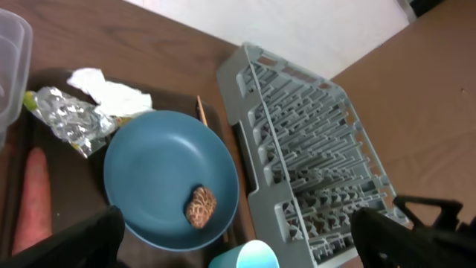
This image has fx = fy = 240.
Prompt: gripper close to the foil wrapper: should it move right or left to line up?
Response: Left

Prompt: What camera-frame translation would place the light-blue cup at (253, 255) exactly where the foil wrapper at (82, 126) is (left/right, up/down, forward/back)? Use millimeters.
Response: 224 mm to the left, 181 mm up, 28 mm back

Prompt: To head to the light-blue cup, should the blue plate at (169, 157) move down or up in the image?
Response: Down

